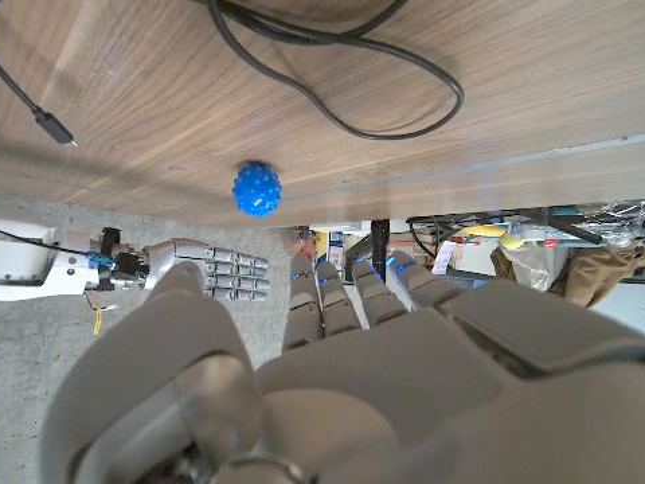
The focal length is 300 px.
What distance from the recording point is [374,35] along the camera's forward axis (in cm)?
17.1

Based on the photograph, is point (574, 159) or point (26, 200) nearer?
point (574, 159)

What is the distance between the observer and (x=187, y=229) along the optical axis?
93.7 centimetres

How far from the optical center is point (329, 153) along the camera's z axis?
1.096 ft

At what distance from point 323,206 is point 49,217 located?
67.3cm

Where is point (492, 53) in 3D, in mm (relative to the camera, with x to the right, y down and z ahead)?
(94, -97, 187)

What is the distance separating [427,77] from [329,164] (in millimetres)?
172

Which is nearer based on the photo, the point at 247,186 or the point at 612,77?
the point at 612,77

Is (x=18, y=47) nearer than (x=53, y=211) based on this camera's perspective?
Yes

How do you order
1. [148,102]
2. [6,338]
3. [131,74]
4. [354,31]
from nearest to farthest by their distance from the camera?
[354,31], [131,74], [148,102], [6,338]

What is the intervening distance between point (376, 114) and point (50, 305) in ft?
2.700

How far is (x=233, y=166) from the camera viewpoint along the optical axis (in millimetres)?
378

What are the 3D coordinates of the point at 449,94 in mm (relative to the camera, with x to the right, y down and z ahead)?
(86, -94, 226)

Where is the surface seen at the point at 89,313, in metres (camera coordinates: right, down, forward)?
(-0.606, 0.172, 0.694)

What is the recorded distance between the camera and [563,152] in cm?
32.5

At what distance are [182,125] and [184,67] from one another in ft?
0.289

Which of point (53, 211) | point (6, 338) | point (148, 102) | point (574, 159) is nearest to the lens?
point (148, 102)

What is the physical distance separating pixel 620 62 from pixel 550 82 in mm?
30

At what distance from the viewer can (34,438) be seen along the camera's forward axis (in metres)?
0.593

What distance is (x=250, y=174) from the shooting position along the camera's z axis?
35.1cm

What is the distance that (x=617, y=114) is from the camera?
0.841ft

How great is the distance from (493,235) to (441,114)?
0.806 m

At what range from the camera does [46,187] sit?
51.6 cm
